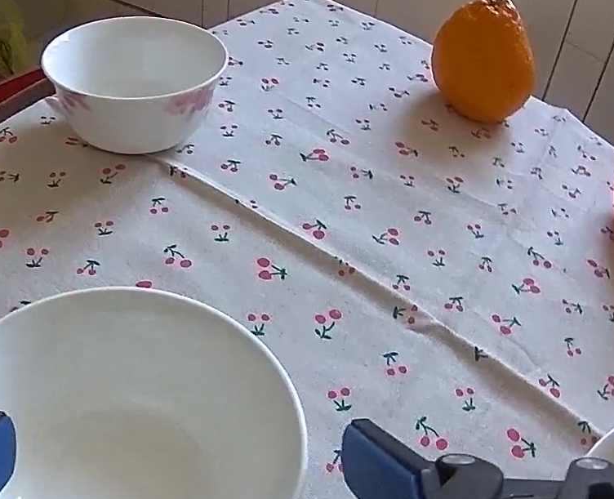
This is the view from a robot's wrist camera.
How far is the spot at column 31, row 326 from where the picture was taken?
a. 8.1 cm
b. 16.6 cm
b. 16.6 cm
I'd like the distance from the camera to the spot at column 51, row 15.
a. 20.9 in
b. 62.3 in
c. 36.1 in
b. 62.3 in
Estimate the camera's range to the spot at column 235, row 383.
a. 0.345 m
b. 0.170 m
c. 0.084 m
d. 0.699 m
b. 0.170 m
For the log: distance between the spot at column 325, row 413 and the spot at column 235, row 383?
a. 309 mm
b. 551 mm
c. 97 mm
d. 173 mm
c. 97 mm
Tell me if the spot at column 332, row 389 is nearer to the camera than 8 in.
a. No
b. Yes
a. No
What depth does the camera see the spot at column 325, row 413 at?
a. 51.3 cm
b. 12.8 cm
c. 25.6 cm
c. 25.6 cm
